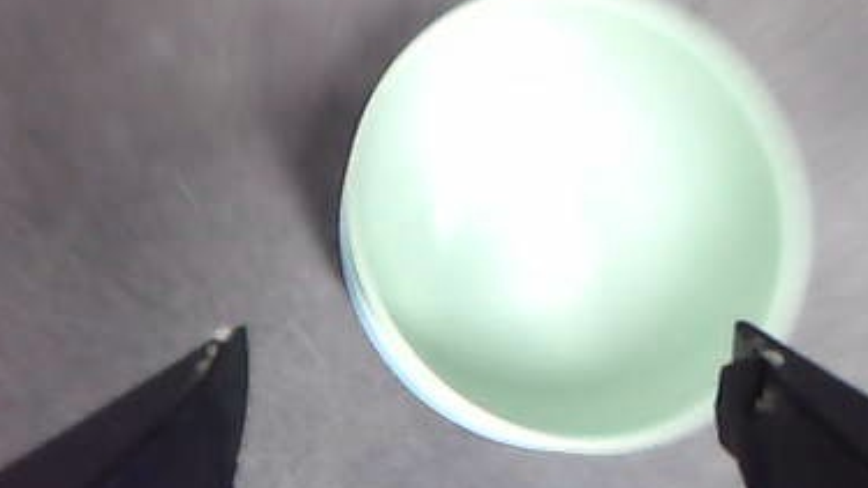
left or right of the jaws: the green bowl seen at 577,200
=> right
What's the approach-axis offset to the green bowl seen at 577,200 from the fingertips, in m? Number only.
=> 0.236
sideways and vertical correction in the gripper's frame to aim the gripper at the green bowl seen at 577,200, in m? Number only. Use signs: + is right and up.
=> (0.032, -0.079)
